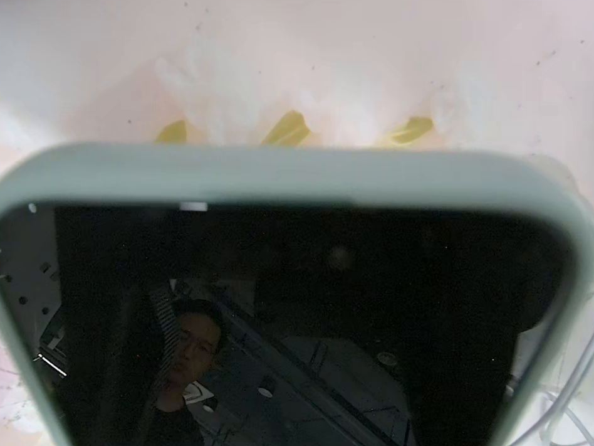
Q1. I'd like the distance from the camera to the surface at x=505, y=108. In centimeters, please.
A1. 19.6 centimeters

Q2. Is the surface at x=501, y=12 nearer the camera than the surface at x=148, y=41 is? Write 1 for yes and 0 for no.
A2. 0

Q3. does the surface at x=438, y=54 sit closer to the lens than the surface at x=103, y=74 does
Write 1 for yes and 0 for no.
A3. 0

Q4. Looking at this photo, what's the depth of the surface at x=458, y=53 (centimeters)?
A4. 17.6 centimeters

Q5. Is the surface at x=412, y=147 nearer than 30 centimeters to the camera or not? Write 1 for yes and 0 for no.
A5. 1

